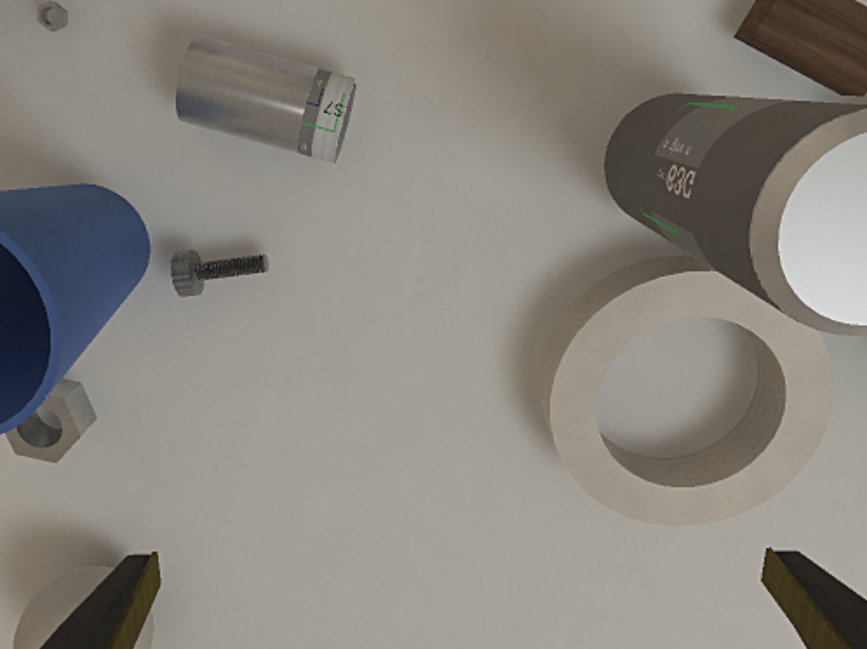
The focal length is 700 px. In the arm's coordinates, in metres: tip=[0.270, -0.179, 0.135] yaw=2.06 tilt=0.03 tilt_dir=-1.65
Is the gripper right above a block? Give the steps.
Block: at (820, 32)
Where the gripper would land: (425, 245)
Gap right in the picture ≈ 0.143 m
Gap up in the picture ≈ 0.084 m
Picture right, in the arm's axes = (cos(yaw), sin(yaw)) = (cos(2.06), sin(2.06)) = (-0.470, 0.883)
Picture up, in the arm's axes = (-sin(yaw), cos(yaw)) = (-0.883, -0.470)
Move = gap right × picture right + gap up × picture up = 0.143 × (-0.470, 0.883) + 0.084 × (-0.883, -0.470) = (-0.141, 0.087) m
Goal = tip + move = (0.270, -0.179) + (-0.141, 0.087) = (0.129, -0.092) m
Distance to move = √((-0.141)² + 0.087²) = 0.166 m
Lined up (within 0.02 m)? 0.166 ≥ 0.02, so no
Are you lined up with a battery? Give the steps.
Battery: at (263, 98)
Where the gripper would land: (425, 245)
Gap right in the picture ≈ -0.059 m
Gap up in the picture ≈ 0.062 m
Picture right, in the arm's axes = (cos(yaw), sin(yaw)) = (cos(2.06), sin(2.06)) = (-0.470, 0.883)
Picture up, in the arm's axes = (-sin(yaw), cos(yaw)) = (-0.883, -0.470)
Move = gap right × picture right + gap up × picture up = -0.059 × (-0.470, 0.883) + 0.062 × (-0.883, -0.470) = (-0.027, -0.081) m
Goal = tip + move = (0.270, -0.179) + (-0.027, -0.081) = (0.243, -0.260) m
Distance to move = √((-0.027)² + (-0.081)²) = 0.085 m
Lined up (within 0.02 m)? 0.085 ≥ 0.02, so no
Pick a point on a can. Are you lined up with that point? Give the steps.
Can: at (810, 200)
Where the gripper would land: (425, 245)
Gap right in the picture ≈ 0.081 m
Gap up in the picture ≈ 0.042 m
Picture right, in the arm's axes = (cos(yaw), sin(yaw)) = (cos(2.06), sin(2.06)) = (-0.470, 0.883)
Picture up, in the arm's axes = (-sin(yaw), cos(yaw)) = (-0.883, -0.470)
Move = gap right × picture right + gap up × picture up = 0.081 × (-0.470, 0.883) + 0.042 × (-0.883, -0.470) = (-0.075, 0.052) m
Goal = tip + move = (0.270, -0.179) + (-0.075, 0.052) = (0.195, -0.127) m
Distance to move = √((-0.075)² + 0.052²) = 0.091 m
Lined up (within 0.02 m)? 0.091 ≥ 0.02, so no
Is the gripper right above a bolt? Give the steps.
Bolt: at (199, 272)
Where the gripper would land: (425, 245)
Gap right in the picture ≈ -0.093 m
Gap up in the picture ≈ -0.009 m
Picture right, in the arm's axes = (cos(yaw), sin(yaw)) = (cos(2.06), sin(2.06)) = (-0.470, 0.883)
Picture up, in the arm's axes = (-sin(yaw), cos(yaw)) = (-0.883, -0.470)
Move = gap right × picture right + gap up × picture up = -0.093 × (-0.470, 0.883) + (-0.009) × (-0.883, -0.470) = (0.052, -0.078) m
Goal = tip + move = (0.270, -0.179) + (0.052, -0.078) = (0.322, -0.257) m
Distance to move = √(0.052² + (-0.078)²) = 0.094 m
Lined up (within 0.02 m)? 0.094 ≥ 0.02, so no
